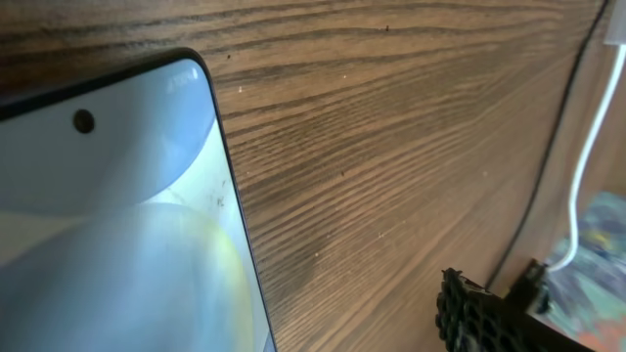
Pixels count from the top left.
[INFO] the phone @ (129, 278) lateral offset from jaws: left 4.4 cm
